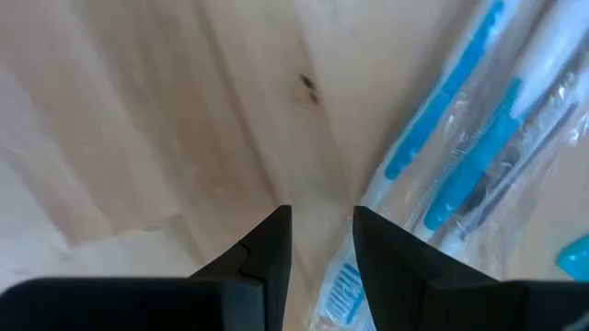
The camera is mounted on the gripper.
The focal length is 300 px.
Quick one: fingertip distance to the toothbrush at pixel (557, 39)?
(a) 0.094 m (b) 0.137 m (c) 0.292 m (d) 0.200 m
(a)
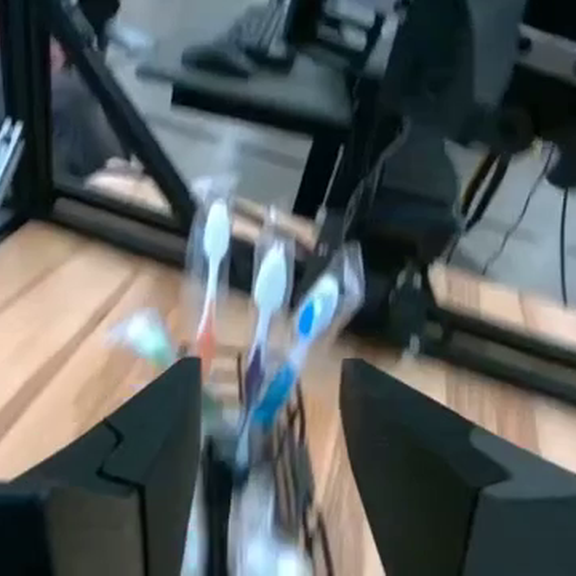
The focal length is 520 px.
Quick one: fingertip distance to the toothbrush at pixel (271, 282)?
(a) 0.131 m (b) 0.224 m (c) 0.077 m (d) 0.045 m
(a)
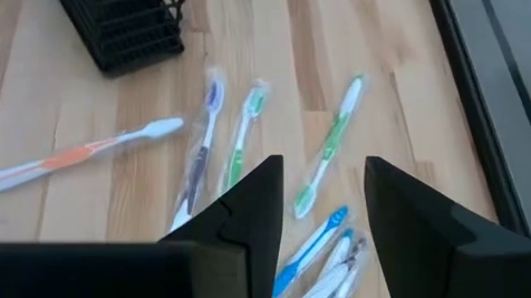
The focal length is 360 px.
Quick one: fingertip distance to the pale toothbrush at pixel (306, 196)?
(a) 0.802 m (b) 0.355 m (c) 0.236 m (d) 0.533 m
(c)
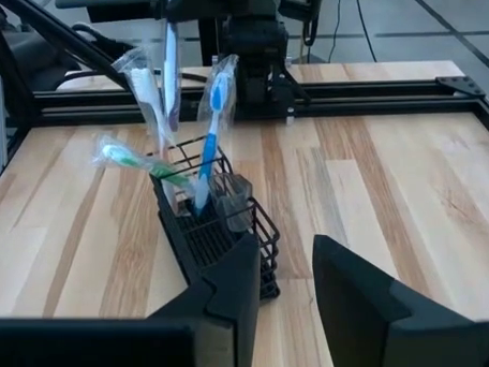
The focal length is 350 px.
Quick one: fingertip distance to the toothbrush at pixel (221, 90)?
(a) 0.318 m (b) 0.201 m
(b)
